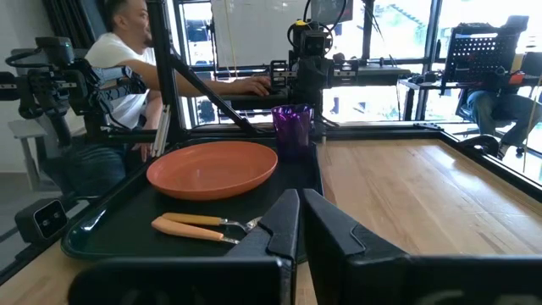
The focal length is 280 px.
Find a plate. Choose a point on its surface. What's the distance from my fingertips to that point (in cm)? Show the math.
Where the fingertips would meet: pixel (302, 200), depth ≈ 10.9 cm
Plate: pixel (213, 170), depth ≈ 58.6 cm
Forward = object depth − fingertip depth = 58.6 − 10.9 = 47.7 cm
Right of the fingertips ≈ -14.0 cm
Down from the fingertips ≈ 1.8 cm
Straight-line distance = √(forward² + right² + down²) = √(47.7² + (-14.0)² + 1.8²) = 49.7 cm
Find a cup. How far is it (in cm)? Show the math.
Pixel: (292, 115)
Edges: (276, 133), (309, 131)
Span in the image = √((309 − 276)² + (133 − 131)²) = 33 px
True span ≈ 7.5 cm
Depth = focal length × true span ÷ span in the image = 280 × 7.5 ÷ 33 = 63.6 cm
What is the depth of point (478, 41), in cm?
216.2
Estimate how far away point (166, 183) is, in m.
0.517
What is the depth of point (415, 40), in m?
3.341
